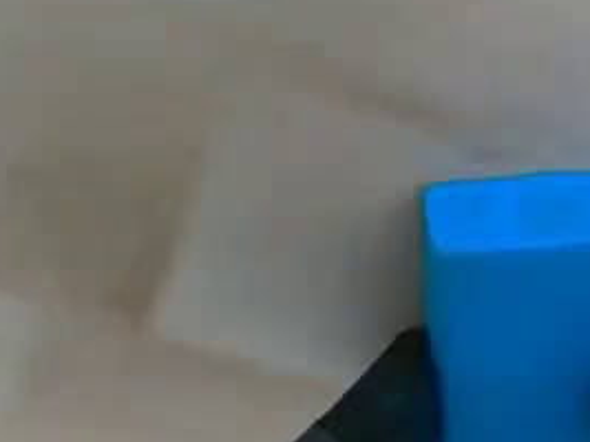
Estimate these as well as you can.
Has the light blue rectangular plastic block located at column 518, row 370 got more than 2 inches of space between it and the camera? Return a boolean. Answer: True
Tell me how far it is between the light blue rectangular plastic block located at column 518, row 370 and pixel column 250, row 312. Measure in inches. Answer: Approximately 1.6 inches
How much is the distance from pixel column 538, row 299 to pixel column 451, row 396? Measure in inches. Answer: Approximately 0.7 inches
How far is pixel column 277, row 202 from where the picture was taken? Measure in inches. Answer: Approximately 3.8 inches
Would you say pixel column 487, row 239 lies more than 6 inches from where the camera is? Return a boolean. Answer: False
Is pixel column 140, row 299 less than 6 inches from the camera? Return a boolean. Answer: True
